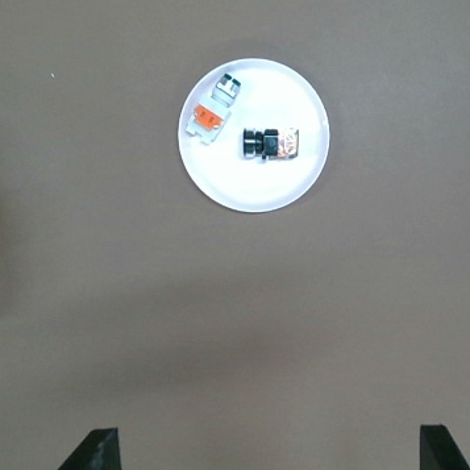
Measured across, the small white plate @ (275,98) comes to 18.3 cm.
